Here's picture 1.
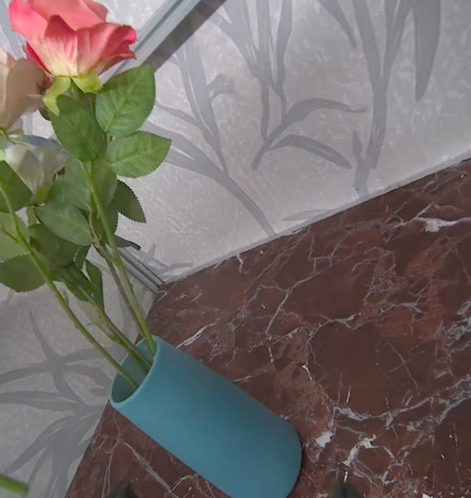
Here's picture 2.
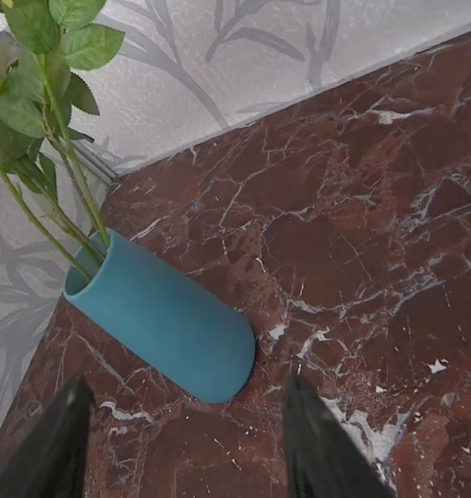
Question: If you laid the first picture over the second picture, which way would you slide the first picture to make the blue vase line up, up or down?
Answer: Up

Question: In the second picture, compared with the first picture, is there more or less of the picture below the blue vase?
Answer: More

